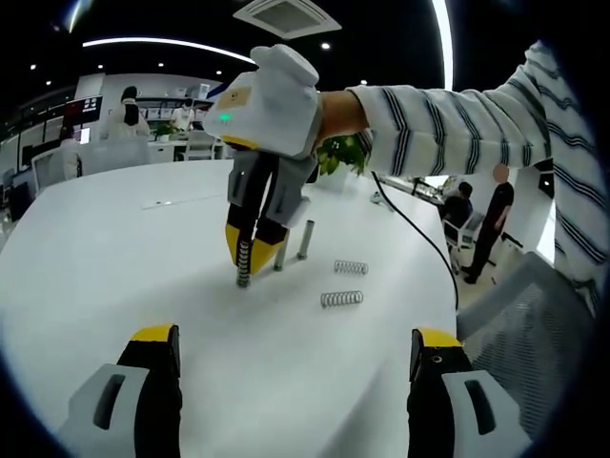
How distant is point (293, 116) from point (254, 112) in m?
0.025

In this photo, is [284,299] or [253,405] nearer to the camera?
[253,405]

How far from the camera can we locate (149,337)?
0.237 ft

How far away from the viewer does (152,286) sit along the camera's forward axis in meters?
0.177

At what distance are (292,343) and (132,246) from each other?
26.0cm

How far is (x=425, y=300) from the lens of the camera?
0.261m

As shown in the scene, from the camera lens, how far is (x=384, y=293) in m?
0.262

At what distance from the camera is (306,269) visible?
0.281 m

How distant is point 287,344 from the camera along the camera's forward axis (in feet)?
0.540

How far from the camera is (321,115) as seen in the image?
0.476ft

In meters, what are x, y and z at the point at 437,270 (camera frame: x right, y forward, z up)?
(0.300, 0.362, -0.073)

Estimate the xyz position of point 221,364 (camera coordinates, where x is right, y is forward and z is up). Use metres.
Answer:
(-0.063, 0.131, -0.103)

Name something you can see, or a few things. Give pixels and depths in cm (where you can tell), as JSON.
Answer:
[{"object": "loose spring", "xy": [342, 299], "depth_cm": 23.2}, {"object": "coil spring", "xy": [243, 263], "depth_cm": 20.6}, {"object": "tabletop", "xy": [95, 267]}]

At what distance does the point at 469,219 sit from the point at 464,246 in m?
0.361

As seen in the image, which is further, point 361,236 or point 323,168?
point 323,168

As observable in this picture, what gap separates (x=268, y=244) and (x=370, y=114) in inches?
6.31

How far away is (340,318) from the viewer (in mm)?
208

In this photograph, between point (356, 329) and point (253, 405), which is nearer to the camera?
point (253, 405)
